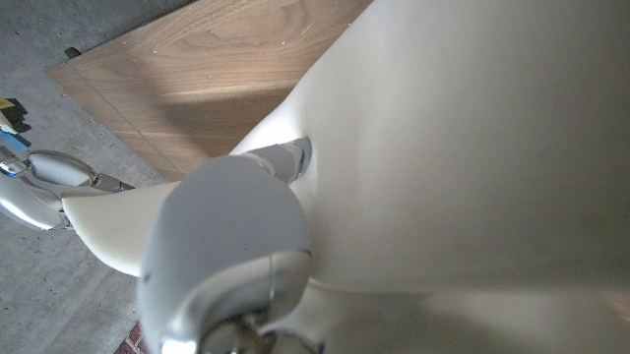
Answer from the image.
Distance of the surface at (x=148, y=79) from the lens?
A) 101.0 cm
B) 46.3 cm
B
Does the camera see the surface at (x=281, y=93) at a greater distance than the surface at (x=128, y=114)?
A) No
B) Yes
A
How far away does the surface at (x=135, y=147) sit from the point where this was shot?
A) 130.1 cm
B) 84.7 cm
B
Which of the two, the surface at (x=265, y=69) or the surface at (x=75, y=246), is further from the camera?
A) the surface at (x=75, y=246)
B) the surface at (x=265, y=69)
A
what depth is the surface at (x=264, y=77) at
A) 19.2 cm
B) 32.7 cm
B
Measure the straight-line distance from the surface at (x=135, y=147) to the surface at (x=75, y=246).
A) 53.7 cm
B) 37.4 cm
B
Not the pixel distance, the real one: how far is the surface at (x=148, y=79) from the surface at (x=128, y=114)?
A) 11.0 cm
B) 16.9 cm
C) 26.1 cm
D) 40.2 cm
C
